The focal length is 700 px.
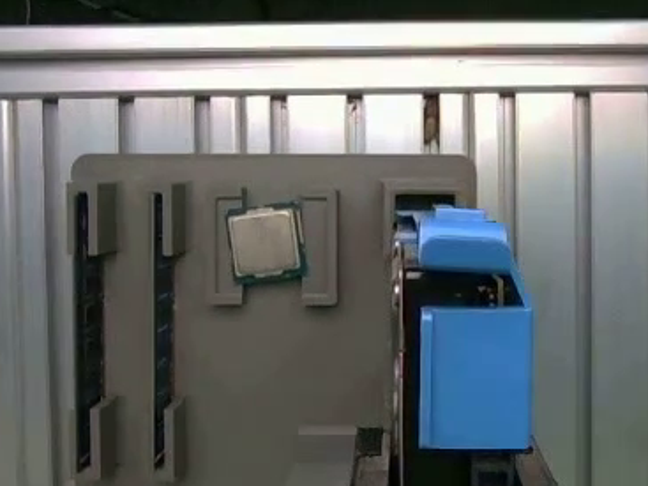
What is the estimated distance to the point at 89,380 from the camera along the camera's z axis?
366 mm

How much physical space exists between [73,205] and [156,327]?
7.0cm

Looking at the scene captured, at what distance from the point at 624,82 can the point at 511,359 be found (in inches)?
11.05

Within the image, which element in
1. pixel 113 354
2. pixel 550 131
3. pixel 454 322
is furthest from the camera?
pixel 113 354

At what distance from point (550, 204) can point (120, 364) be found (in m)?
0.24

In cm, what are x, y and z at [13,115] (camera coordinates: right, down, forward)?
(-16.1, -6.7, 38.3)

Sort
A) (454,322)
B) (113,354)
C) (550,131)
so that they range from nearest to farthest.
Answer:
(454,322)
(550,131)
(113,354)

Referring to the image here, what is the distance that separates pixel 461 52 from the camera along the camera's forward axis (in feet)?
1.16

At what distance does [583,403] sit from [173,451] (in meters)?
0.21

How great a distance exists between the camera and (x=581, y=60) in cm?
34.7

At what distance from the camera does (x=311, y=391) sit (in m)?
0.37

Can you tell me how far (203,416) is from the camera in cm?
37.7

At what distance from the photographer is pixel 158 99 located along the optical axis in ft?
1.22

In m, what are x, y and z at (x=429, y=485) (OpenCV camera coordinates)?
(0.019, 0.042, 0.124)

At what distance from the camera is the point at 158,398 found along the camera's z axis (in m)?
0.36

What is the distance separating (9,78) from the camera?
380 mm

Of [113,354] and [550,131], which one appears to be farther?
[113,354]

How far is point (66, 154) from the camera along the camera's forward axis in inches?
14.95

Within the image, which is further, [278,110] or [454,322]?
[278,110]

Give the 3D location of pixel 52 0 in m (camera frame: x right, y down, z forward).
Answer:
(-0.468, -0.420, 1.240)

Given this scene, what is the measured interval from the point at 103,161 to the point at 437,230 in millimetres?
274

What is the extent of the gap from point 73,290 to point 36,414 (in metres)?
0.08

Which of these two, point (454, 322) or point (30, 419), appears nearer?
point (454, 322)
